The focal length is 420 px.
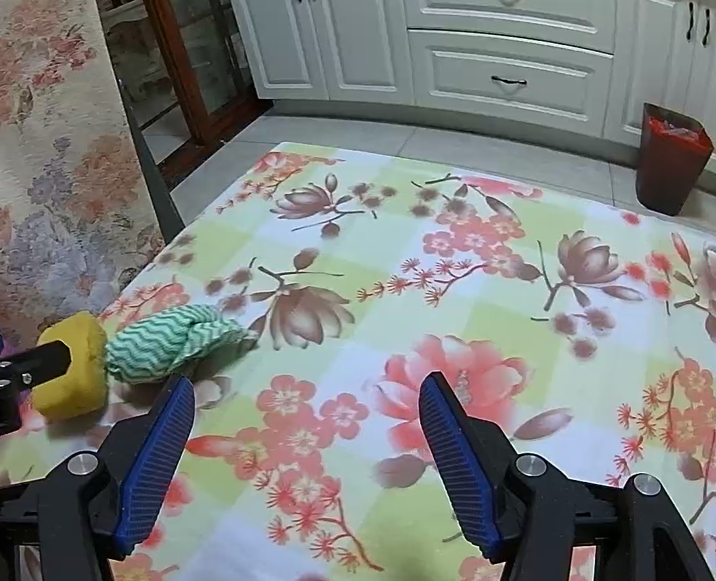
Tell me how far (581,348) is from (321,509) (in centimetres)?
16.2

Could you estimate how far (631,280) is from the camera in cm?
23.9

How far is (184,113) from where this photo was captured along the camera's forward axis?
1670mm

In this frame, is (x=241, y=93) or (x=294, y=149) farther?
(x=241, y=93)

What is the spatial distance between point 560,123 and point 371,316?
141.5 centimetres

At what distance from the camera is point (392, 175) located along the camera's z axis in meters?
0.344

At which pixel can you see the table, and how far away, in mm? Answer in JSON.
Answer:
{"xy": [439, 263], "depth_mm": 271}

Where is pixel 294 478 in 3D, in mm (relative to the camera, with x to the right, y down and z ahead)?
(-29, 91, 187)

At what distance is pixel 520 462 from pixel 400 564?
114 millimetres

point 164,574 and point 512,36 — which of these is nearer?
point 164,574

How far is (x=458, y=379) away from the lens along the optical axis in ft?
0.701

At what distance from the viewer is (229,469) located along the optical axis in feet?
0.631

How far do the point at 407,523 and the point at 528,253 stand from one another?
186mm

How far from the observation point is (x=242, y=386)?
225 mm

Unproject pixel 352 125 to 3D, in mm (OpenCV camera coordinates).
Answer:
(-13, -696, 1687)

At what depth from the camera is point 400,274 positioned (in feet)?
0.879

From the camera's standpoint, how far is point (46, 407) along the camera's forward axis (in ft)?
0.634

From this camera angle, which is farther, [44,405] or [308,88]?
[308,88]
